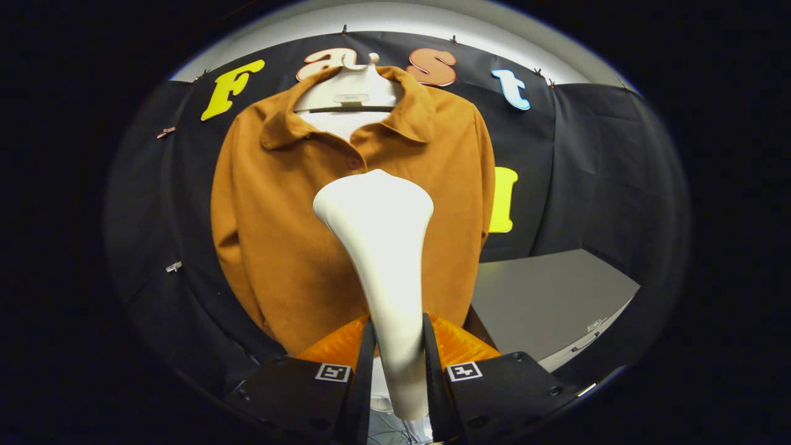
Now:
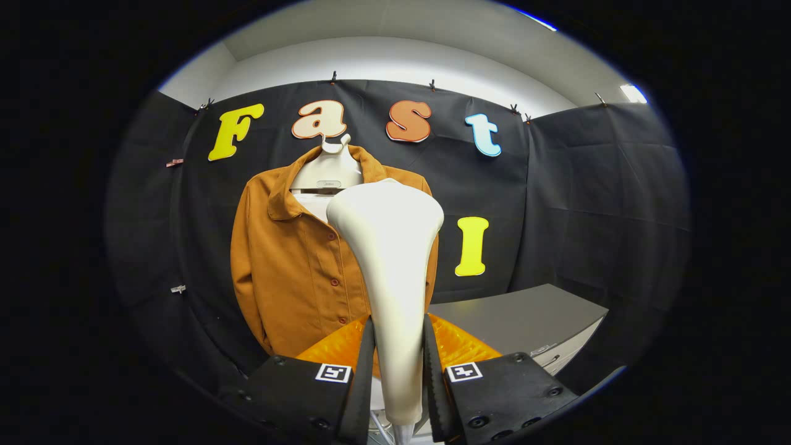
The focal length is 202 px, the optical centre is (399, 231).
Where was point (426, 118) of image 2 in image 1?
[451, 66]
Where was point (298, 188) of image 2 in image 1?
[305, 109]
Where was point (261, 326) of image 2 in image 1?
[256, 306]
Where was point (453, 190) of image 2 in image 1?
hidden
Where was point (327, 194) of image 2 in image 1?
[348, 111]
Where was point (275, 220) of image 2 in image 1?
[271, 150]
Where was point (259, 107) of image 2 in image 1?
[259, 63]
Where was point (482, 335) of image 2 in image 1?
[535, 305]
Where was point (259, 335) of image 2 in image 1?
[256, 317]
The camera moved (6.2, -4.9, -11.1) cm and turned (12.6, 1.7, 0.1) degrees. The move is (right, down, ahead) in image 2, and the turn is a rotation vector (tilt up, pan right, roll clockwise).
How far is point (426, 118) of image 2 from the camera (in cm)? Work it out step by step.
In image 1: (451, 66)
Lens distortion: too large to triangulate
Depth ~ 78.8 cm
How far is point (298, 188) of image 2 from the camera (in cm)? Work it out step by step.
In image 1: (305, 109)
Lens distortion: too large to triangulate
Depth ~ 35.2 cm
